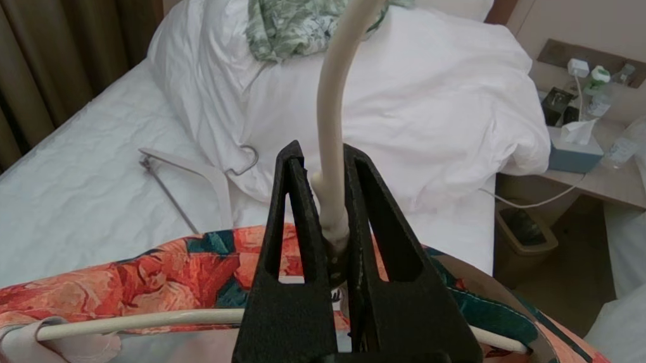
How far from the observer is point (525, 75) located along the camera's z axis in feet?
3.698

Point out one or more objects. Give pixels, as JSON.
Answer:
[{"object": "thin cream-white wire hanger", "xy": [330, 102]}]

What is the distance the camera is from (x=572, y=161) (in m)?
1.358

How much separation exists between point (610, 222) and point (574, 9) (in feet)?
2.411

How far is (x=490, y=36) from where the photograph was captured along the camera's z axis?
3.576 ft

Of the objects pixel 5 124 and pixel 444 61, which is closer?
pixel 444 61

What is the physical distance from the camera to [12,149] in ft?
4.813

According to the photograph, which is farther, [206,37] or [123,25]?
[123,25]

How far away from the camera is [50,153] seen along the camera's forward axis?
1006 mm

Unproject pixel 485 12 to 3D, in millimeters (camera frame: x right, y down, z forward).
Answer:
(492, -512, 1251)

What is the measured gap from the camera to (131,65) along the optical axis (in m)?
1.900

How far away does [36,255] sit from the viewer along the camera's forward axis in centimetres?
83.0

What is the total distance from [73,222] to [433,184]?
848 millimetres

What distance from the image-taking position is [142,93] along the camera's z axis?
1202 millimetres

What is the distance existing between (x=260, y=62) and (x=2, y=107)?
116.3 centimetres

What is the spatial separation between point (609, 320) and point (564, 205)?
0.520m

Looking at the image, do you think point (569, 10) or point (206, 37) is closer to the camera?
point (206, 37)

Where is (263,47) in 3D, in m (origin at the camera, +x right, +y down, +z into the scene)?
(-0.134, -0.304, 0.911)
